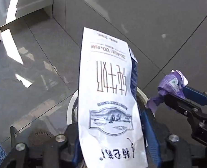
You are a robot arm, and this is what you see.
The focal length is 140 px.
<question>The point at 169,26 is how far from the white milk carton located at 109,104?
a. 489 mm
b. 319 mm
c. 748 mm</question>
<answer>b</answer>
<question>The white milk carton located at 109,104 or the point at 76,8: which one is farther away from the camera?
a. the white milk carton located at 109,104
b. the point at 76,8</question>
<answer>b</answer>
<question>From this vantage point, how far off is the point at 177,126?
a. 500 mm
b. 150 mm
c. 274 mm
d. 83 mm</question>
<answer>a</answer>
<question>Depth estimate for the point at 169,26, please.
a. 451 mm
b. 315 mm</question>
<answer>b</answer>
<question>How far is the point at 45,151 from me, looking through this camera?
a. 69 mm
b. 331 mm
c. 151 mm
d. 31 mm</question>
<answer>a</answer>
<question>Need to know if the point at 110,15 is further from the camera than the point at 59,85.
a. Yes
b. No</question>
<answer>b</answer>
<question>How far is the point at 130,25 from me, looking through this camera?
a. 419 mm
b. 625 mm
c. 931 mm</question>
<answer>a</answer>
